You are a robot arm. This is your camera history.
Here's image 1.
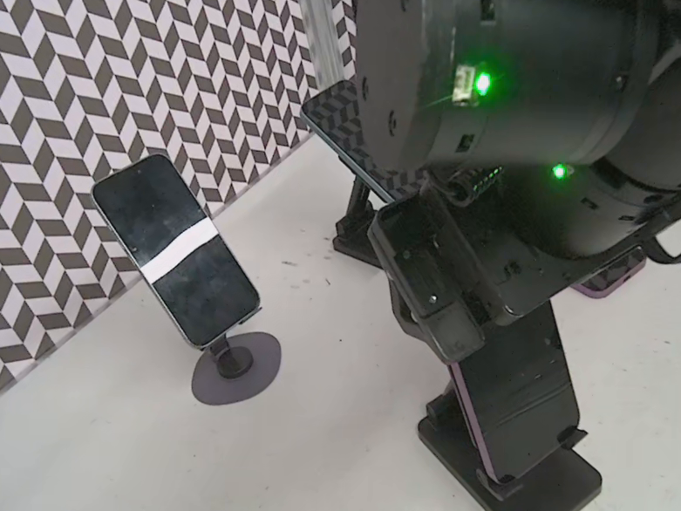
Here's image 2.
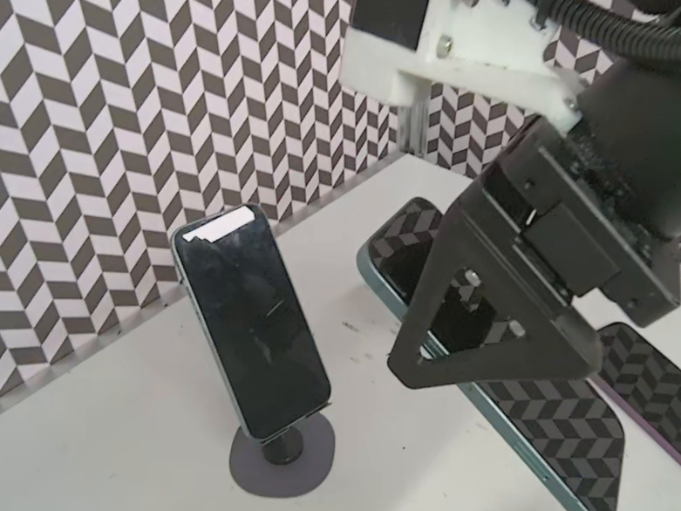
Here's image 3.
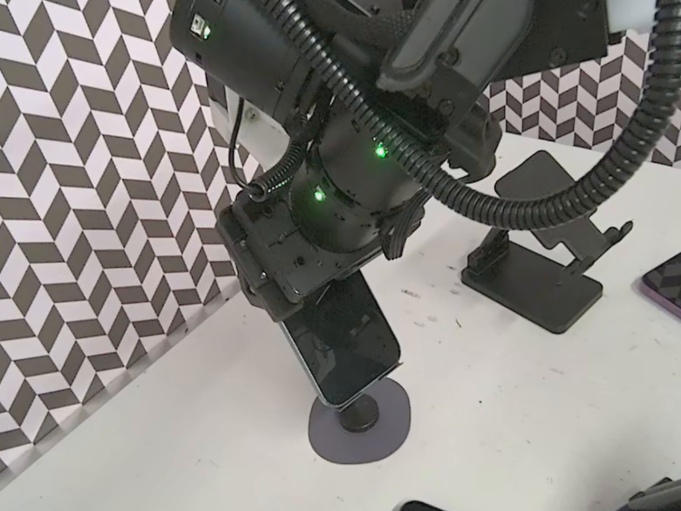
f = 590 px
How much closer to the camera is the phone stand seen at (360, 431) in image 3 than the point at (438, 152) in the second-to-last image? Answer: 432 mm.
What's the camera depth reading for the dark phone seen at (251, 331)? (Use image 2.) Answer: 409 mm.
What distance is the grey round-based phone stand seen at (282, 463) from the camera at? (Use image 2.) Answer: 452 mm.
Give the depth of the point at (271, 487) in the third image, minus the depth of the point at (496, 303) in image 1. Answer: 205 mm.
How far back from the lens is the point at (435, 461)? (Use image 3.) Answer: 427 mm.
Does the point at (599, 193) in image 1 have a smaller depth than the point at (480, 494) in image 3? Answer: Yes.
